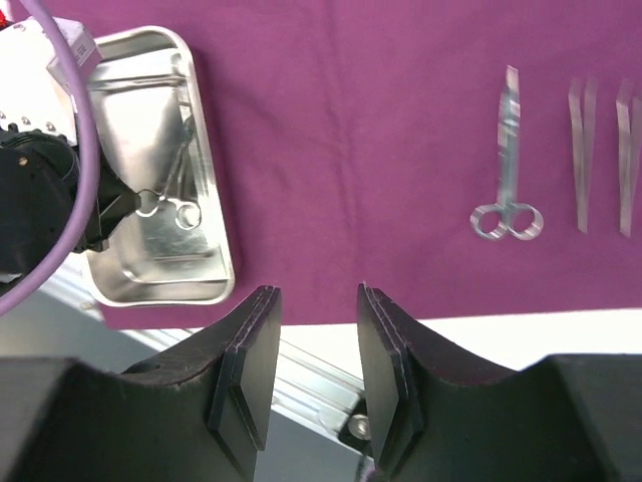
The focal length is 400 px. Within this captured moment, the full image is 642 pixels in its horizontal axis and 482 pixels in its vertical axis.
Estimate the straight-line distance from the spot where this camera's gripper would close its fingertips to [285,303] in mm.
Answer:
258

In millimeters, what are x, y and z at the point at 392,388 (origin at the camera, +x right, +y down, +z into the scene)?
(15, 31, 81)

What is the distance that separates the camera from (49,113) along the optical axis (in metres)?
0.24

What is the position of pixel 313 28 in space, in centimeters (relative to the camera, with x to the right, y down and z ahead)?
(-0.5, -17.4, 32.3)

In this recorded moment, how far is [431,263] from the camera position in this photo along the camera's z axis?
359mm

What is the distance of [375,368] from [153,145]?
0.35 metres

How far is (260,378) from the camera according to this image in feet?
0.35

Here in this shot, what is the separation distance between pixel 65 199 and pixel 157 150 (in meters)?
0.20

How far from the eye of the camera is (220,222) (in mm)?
346

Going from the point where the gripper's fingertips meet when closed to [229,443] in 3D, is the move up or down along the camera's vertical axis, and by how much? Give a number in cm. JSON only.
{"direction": "down", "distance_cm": 1.8}

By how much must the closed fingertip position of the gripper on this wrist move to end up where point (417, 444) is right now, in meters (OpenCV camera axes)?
(0.019, 0.014, -0.086)

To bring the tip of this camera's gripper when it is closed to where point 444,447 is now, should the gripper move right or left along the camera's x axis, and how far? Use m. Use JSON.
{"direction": "right", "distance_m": 0.021}

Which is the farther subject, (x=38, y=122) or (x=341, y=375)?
(x=341, y=375)

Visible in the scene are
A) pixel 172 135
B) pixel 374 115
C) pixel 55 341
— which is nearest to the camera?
pixel 374 115

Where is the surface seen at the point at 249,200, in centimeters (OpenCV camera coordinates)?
(-6.6, -3.7, 37.7)

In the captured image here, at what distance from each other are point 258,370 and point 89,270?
0.36 meters

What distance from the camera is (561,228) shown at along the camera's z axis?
32.8 cm

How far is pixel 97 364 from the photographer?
0.48 meters

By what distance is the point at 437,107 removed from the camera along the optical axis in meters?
0.32

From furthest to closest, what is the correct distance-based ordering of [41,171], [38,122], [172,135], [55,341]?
[55,341]
[172,135]
[38,122]
[41,171]

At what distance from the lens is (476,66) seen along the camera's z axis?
307mm

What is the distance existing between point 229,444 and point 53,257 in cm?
15.2

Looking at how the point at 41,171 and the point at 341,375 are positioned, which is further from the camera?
the point at 341,375

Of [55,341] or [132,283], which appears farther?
[55,341]

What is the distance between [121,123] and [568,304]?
44.7 cm

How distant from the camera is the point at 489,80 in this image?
0.31m

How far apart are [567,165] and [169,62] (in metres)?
0.35
